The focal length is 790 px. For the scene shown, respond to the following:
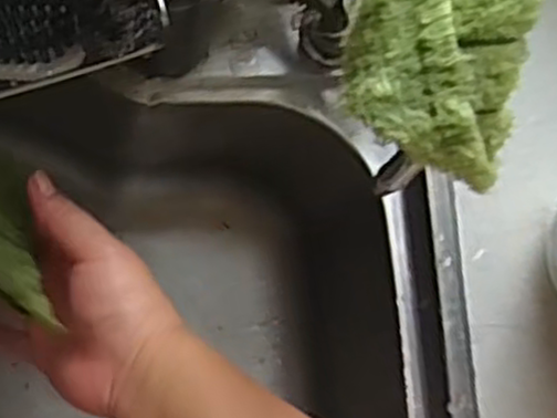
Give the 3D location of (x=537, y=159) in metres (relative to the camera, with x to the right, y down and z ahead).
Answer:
(0.151, -0.031, 0.551)

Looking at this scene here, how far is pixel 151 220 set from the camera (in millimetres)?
660

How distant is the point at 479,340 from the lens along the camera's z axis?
52.0cm

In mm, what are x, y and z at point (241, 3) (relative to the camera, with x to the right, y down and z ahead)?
(-27, -129, 505)

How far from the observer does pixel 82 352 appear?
0.386 meters

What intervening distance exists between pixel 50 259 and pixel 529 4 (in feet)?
0.907

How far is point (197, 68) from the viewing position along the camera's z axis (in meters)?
0.514

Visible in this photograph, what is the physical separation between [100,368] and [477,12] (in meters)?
0.240

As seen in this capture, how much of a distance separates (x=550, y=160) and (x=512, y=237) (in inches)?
2.21

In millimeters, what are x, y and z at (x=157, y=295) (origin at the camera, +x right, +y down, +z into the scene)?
(-62, 44, 396)

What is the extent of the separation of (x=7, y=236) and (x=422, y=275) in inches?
10.18

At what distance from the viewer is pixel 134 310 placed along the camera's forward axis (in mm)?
383

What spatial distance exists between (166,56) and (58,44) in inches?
5.58

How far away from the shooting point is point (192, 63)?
1.683 feet

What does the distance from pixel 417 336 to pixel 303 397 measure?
0.141 meters

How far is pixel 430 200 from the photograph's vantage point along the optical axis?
20.77 inches

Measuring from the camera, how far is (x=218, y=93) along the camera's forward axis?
522 millimetres

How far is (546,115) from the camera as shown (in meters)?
0.552
